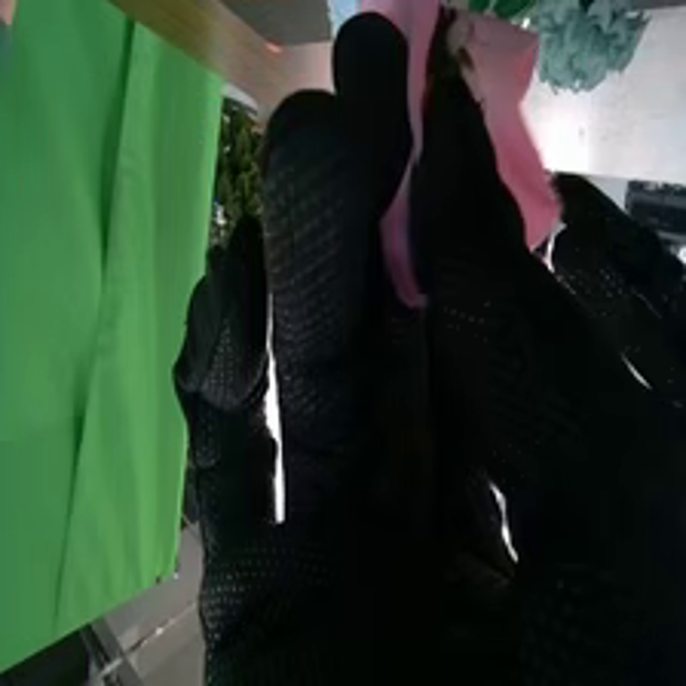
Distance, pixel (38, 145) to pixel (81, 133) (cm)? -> about 10.4 centimeters
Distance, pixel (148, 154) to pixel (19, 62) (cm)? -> about 34.6 centimeters
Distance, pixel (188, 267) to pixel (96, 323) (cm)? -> about 30.1 centimeters
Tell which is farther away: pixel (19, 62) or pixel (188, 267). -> pixel (188, 267)
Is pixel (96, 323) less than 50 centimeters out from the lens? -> nope
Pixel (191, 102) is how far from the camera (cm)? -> about 117.5 centimeters
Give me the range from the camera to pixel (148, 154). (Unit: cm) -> about 113.1 centimeters
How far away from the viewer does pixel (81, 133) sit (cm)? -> about 95.6 centimeters
